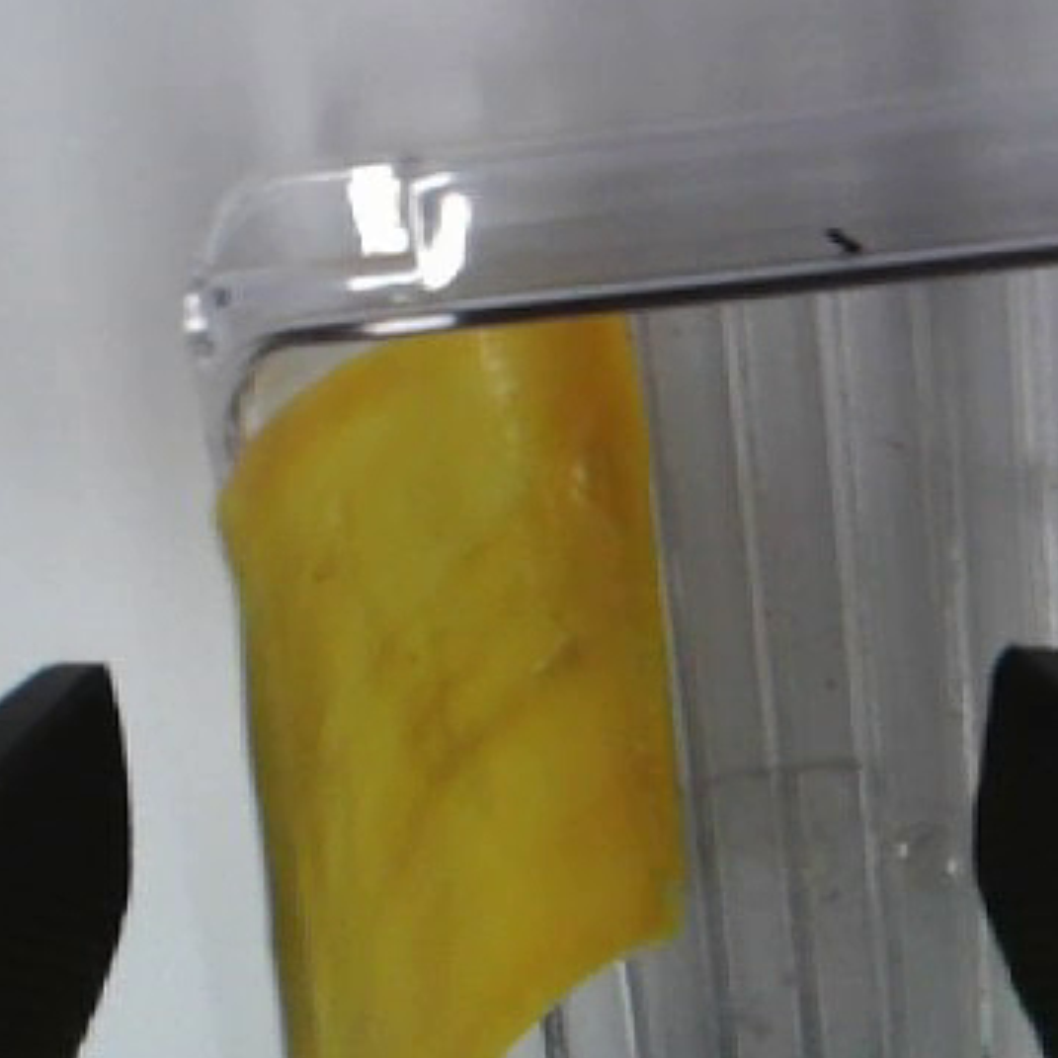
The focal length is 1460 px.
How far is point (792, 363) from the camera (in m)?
0.172
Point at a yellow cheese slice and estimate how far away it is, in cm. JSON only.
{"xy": [440, 523], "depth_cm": 15.8}
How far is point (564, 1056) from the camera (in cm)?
19.4
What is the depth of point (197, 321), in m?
0.171
